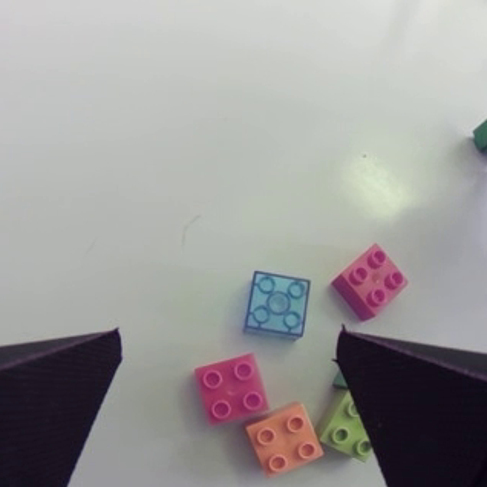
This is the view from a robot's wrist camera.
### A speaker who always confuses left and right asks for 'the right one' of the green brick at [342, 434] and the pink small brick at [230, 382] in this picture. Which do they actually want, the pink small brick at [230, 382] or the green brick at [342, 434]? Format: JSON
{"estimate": "the pink small brick"}

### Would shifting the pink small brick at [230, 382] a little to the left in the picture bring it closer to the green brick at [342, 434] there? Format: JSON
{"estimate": "no"}

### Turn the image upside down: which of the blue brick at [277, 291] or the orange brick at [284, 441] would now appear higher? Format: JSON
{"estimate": "the orange brick"}

